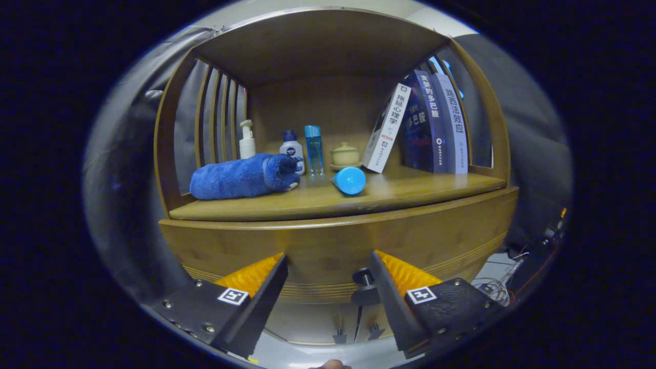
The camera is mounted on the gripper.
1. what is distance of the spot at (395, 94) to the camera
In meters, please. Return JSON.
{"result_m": 0.288}
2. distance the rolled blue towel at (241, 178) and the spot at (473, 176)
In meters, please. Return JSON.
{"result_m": 0.367}
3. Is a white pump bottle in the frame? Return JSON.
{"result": true}
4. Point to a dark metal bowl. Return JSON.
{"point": null}
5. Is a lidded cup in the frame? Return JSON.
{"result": true}
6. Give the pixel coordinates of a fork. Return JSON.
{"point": null}
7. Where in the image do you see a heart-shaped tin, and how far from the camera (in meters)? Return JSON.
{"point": null, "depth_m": null}
